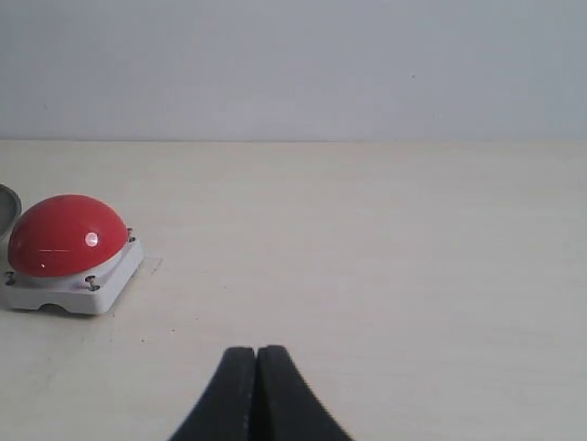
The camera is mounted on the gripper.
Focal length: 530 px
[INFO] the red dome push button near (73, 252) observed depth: 16 inches
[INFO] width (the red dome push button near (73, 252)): 4 inches
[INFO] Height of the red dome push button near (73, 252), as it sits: 3 inches
